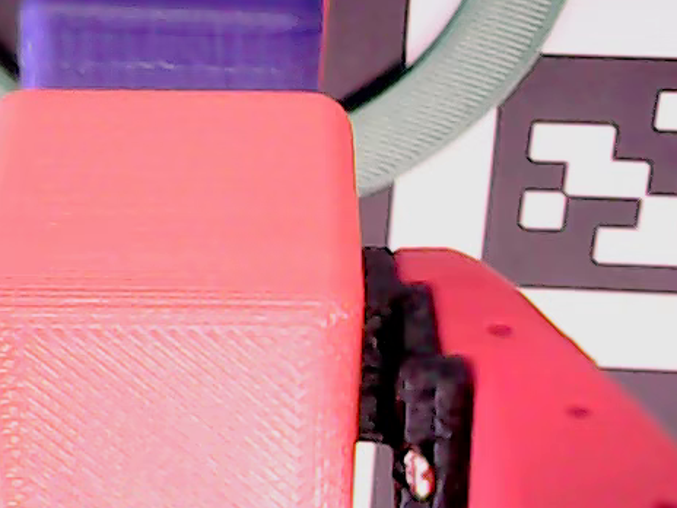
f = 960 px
point column 13, row 69 camera distance: 0.11 metres
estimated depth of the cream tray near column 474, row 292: not in this picture
depth at point column 528, row 105: 0.11 metres
green circle (x, y): column 464, row 108
